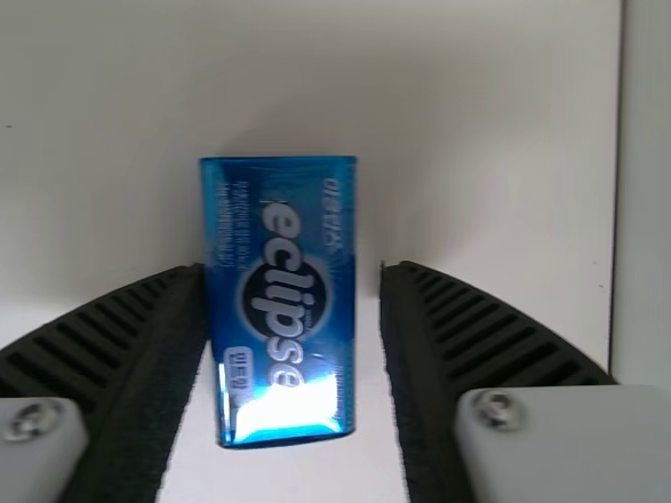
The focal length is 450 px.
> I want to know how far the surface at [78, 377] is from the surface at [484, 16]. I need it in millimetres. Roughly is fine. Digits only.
134
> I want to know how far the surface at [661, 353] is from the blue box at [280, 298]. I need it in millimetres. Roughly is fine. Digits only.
135
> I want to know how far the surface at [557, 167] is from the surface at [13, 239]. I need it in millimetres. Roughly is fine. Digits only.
160
